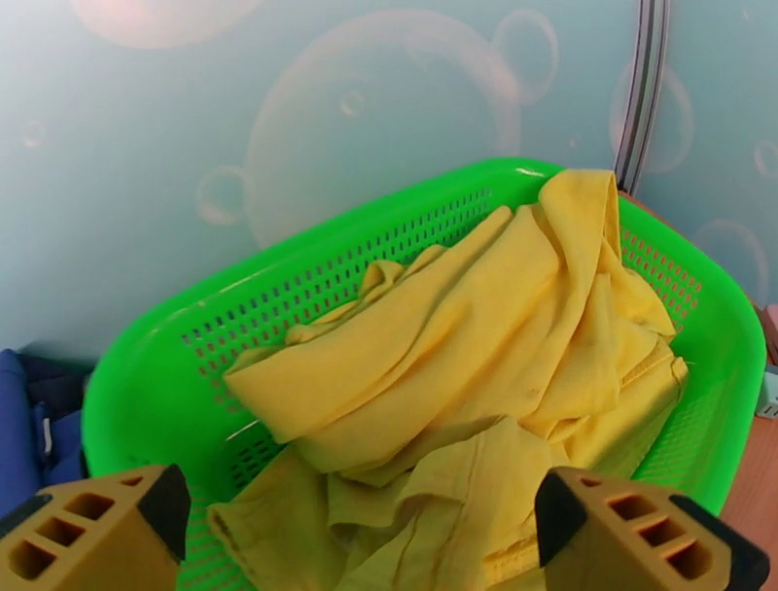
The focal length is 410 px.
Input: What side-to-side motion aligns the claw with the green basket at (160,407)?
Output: Around 4.5 in left.
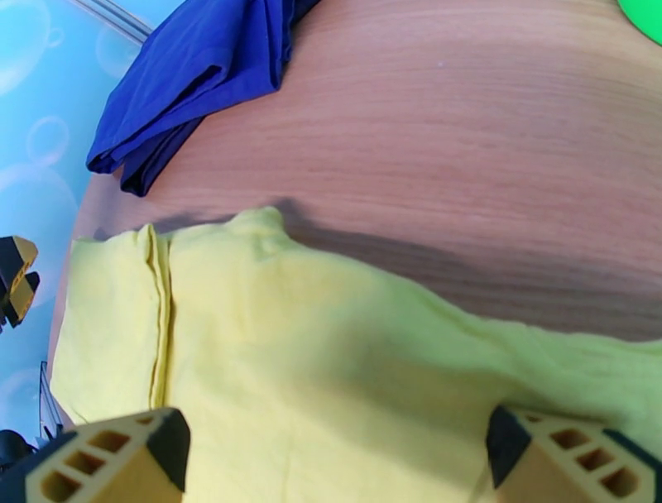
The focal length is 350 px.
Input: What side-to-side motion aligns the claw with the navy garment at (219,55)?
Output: Around 3.5 in left.
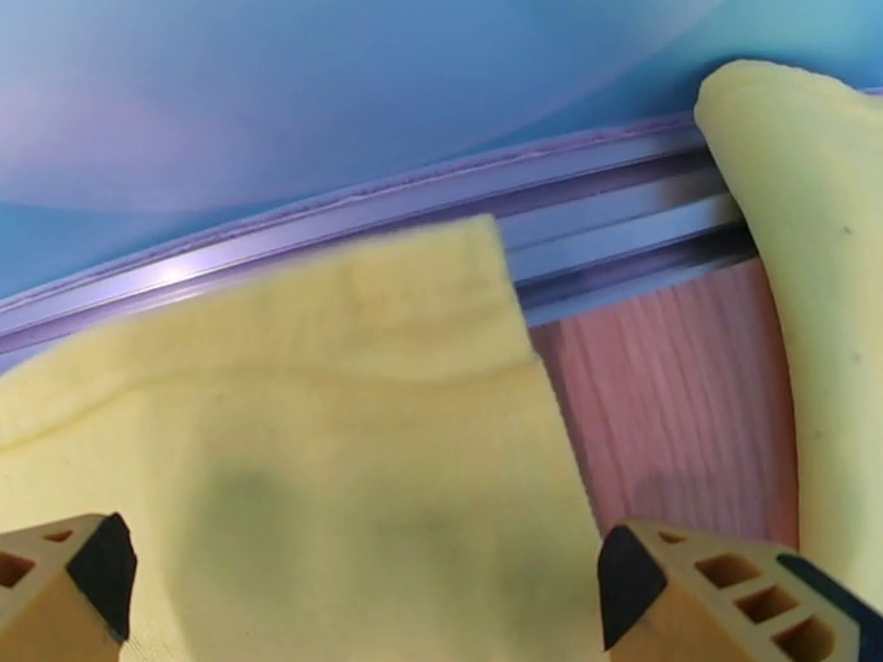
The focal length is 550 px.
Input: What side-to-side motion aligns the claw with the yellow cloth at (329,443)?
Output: Around 0.5 in left.
